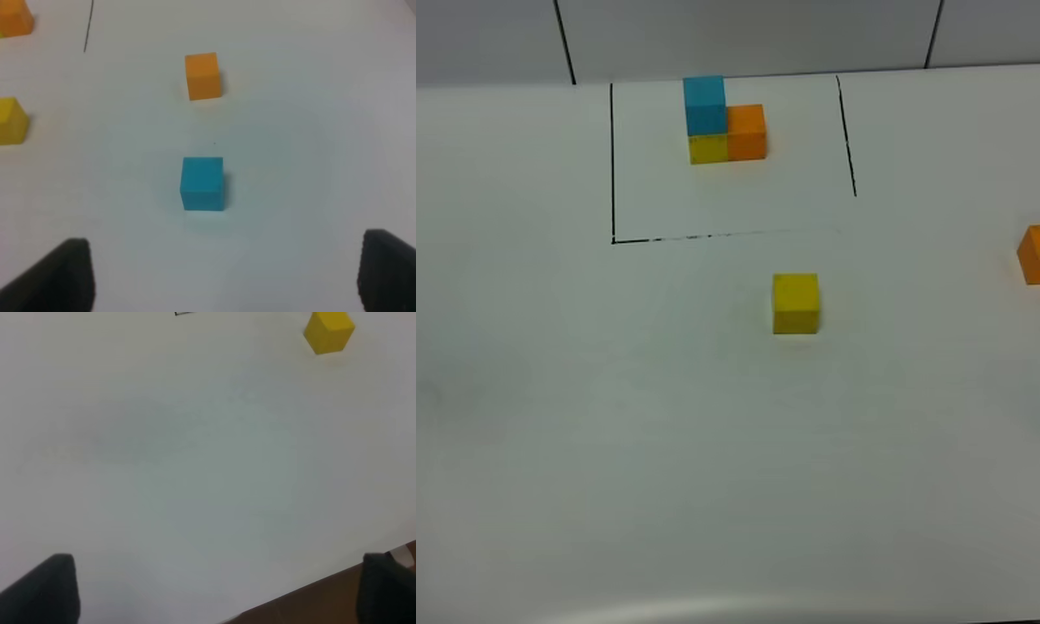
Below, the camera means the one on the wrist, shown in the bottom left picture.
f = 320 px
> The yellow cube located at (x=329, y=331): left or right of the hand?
right
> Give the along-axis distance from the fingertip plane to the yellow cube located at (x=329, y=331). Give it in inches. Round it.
15
